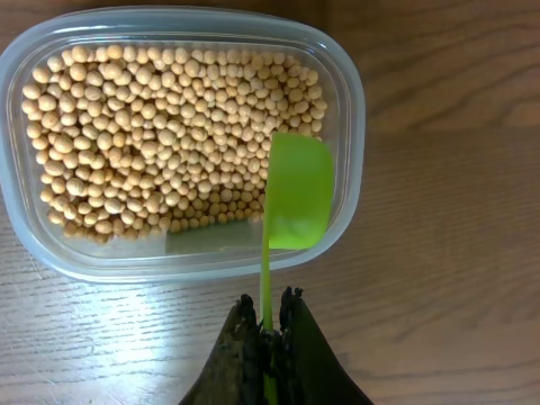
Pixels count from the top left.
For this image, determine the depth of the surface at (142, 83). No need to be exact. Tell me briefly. I'd say 6 inches.
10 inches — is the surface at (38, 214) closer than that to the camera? yes
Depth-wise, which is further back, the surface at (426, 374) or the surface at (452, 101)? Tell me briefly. The surface at (426, 374) is more distant.
